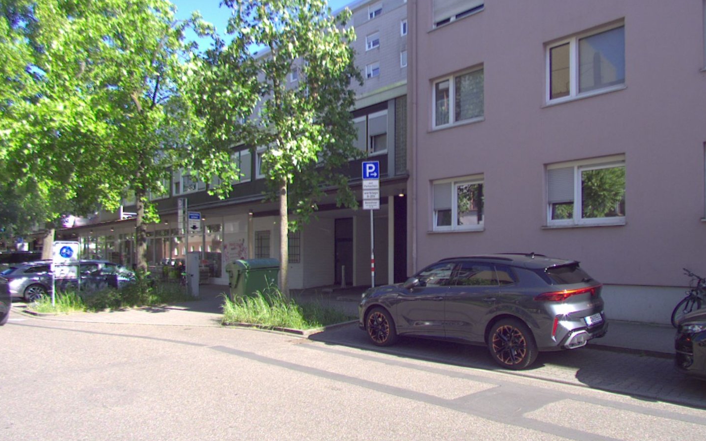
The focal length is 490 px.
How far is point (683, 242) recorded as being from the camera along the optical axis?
29.3 ft

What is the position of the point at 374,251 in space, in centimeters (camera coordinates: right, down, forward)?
(104, 143, 2329)

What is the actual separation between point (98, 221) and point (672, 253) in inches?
1344

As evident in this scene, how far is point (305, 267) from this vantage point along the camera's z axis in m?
22.7

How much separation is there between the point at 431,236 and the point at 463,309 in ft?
20.2

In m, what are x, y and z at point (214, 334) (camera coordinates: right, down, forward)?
(-3.10, 2.50, 11.25)

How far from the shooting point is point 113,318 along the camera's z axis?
558 inches

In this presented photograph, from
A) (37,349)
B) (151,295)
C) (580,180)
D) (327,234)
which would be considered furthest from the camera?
(327,234)

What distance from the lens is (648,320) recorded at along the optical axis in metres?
9.32

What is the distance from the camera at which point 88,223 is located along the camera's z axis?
35.8 metres

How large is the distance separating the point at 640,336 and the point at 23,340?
11.9 meters

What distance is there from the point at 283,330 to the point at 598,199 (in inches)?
395

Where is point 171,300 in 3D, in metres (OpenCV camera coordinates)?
(-6.23, 2.69, 17.35)

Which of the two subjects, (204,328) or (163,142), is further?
(163,142)

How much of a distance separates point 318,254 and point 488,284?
15.5 m

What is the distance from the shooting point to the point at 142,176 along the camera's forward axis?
57.7ft

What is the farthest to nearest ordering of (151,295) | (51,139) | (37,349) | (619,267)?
(151,295) > (51,139) > (619,267) > (37,349)

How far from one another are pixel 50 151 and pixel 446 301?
13.5 m

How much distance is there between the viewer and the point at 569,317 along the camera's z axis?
6327 mm

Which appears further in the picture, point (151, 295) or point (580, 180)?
point (151, 295)

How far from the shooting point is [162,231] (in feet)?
104

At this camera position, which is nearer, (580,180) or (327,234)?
(580,180)

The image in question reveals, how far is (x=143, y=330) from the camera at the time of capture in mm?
11894
